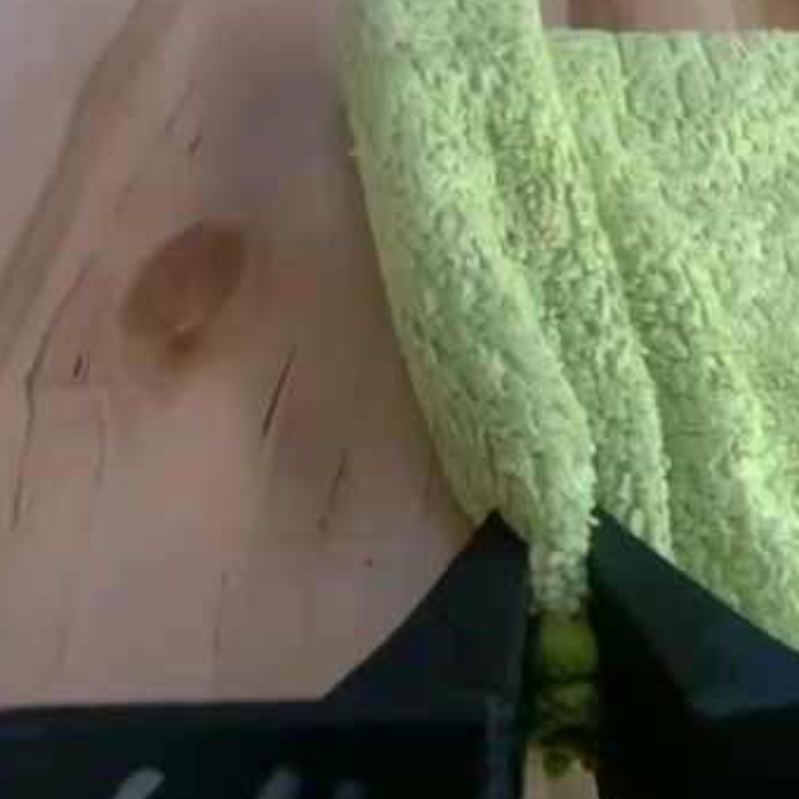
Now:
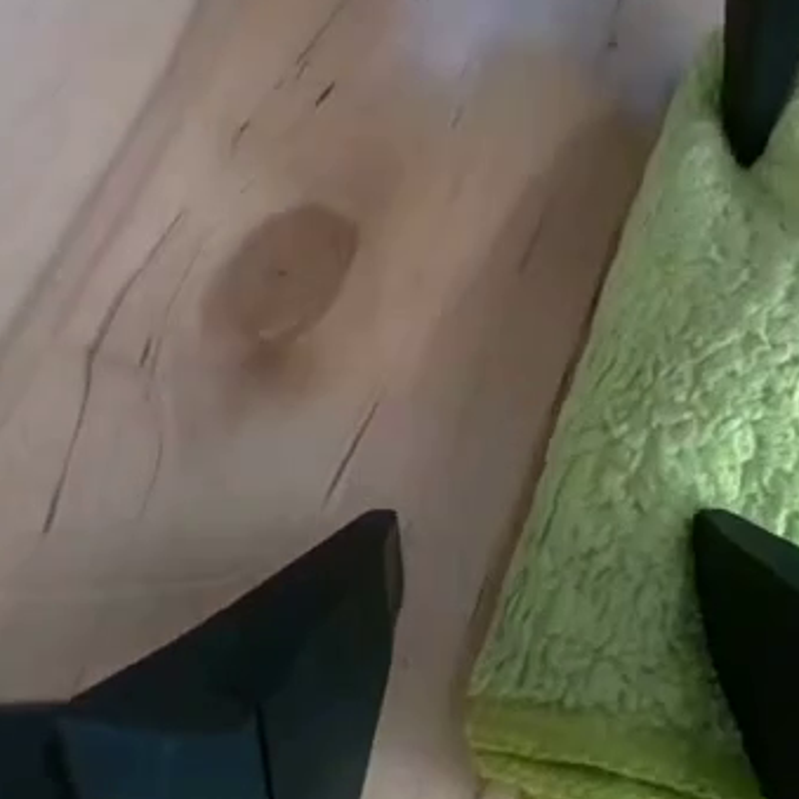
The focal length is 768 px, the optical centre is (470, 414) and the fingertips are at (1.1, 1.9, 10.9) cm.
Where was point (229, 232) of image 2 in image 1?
[133, 261]
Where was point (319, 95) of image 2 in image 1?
[190, 146]
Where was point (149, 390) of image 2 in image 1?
[86, 394]
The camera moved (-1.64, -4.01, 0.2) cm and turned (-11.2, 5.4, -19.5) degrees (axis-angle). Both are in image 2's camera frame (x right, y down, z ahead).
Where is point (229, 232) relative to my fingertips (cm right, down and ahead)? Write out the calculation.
Same point in image 1: (133, 261)
Lens distortion: small
Without the rotation = (133, 261) rotated by (11.2, -5.4, 19.5) degrees = (121, -46)
Shift in y = -46 - 232 = -278 px
Pixels from centre = -46 - 414 = -460 px
Depth = (focal length * move down - pixels from centre * move ahead) / shift = (768 * (-4.01) - (-460) * 0.2) / (-278) = (-3079.68 - (-92)) / (-278) = -2987.68 / (-278) = 10.7 cm
Right of the camera = (x - centre x) * depth / focal length = (229 - 470) * 10.7 / 768 = -3.4 cm
Down from the camera = (y - centre y) * depth / focal length = (232 - 414) * 10.7 / 768 = -2.5 cm
From the fingertips = (right, down, depth) - fingertips = (-3.4, -2.5, 10.7) - (1.1, 1.9, 10.9) = (-4.5, -4.4, -0.2) cm
Between the fingers? no
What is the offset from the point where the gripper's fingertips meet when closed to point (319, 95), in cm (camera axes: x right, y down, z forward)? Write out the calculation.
Same point in image 1: (190, 146)
Lens distortion: small
Without the rotation = (190, 146) rotated by (11.2, -5.4, 19.5) degrees = (221, -156)
Shift in y = -156 - 95 = -251 px
Pixels from centre = -156 - 414 = -570 px
Depth = (focal length * move down - pixels from centre * move ahead) / shift = (768 * (-4.01) - (-570) * 0.2) / (-251) = (-3079.68 - (-114)) / (-251) = -2965.68 / (-251) = 11.8 cm
Right of the camera = (x - centre x) * depth / focal length = (319 - 470) * 11.8 / 768 = -2.3 cm
Down from the camera = (y - centre y) * depth / focal length = (95 - 414) * 11.8 / 768 = -4.9 cm
From the fingertips = (right, down, depth) - fingertips = (-2.3, -4.9, 11.8) - (1.1, 1.9, 10.9) = (-3.4, -6.8, 0.9) cm
Between the fingers? no
